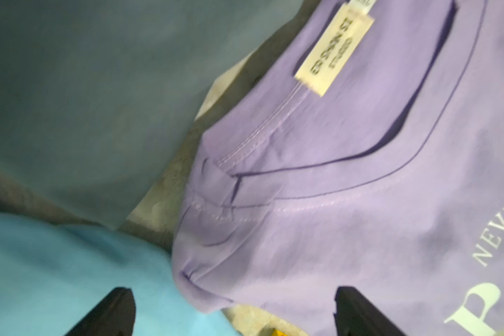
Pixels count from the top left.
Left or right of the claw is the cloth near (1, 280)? left
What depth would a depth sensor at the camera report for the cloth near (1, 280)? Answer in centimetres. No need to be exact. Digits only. 13
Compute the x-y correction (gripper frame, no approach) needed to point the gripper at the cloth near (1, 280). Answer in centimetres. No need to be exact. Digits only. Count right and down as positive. [-12, 2]
